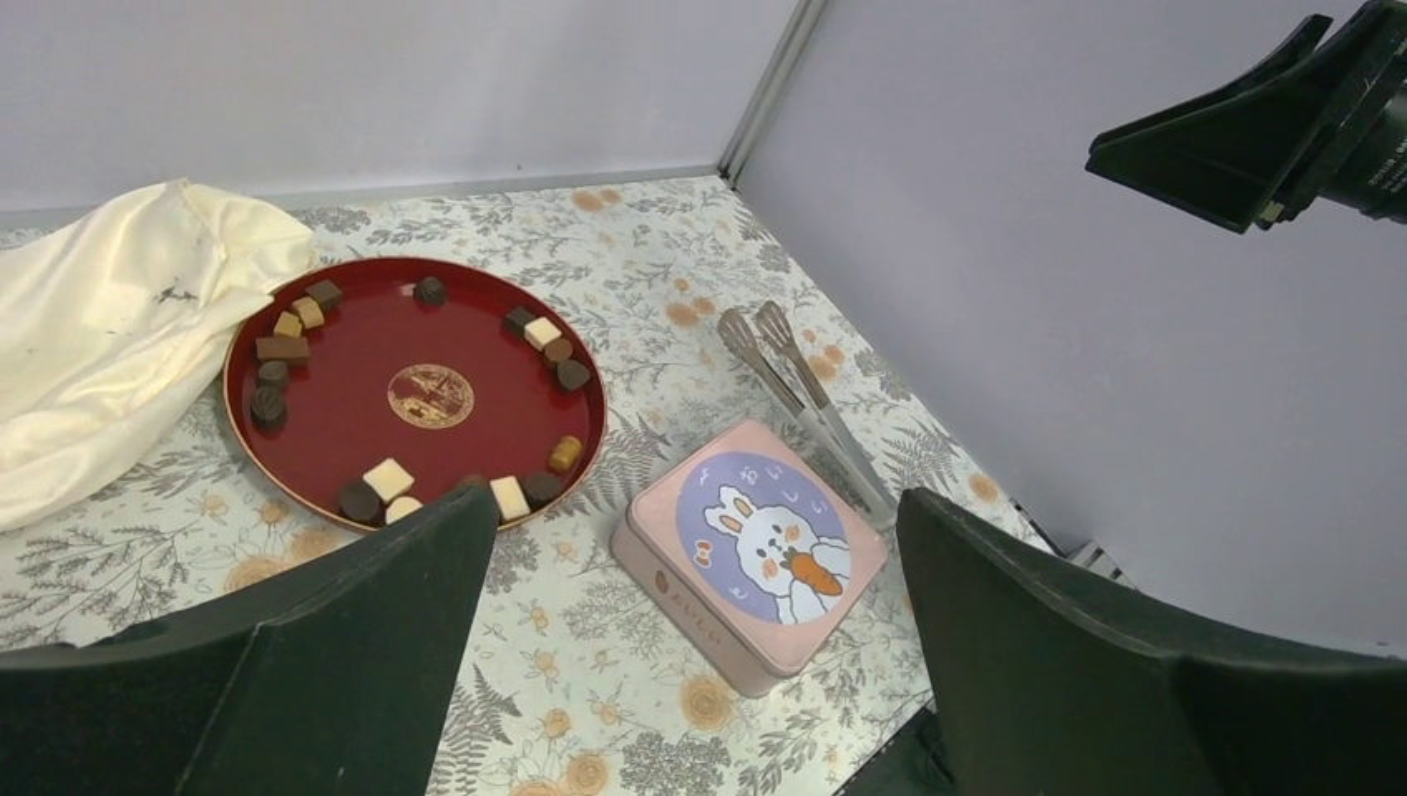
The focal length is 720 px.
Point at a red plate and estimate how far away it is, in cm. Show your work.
Position in the image: (394, 344)
Edges: (230, 419), (590, 355)
Apparent size = sqrt((590 - 230)**2 + (419 - 355)**2) = 366 px
Physical size ~ 29.5 cm
Depth = focal length * physical size / apparent size = 720 * 29.5 / 366 = 58.0 cm
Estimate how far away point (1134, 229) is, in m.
0.750
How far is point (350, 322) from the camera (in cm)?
62.5
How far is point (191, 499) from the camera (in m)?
0.486
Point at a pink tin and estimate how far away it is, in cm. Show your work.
Position in the image: (745, 546)
Edges: (674, 469), (828, 636)
Apparent size = sqrt((828 - 674)**2 + (636 - 469)**2) = 227 px
Physical size ~ 18.2 cm
Depth = focal length * physical size / apparent size = 720 * 18.2 / 227 = 57.7 cm
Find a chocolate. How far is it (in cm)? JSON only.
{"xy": [432, 294], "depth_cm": 67.1}
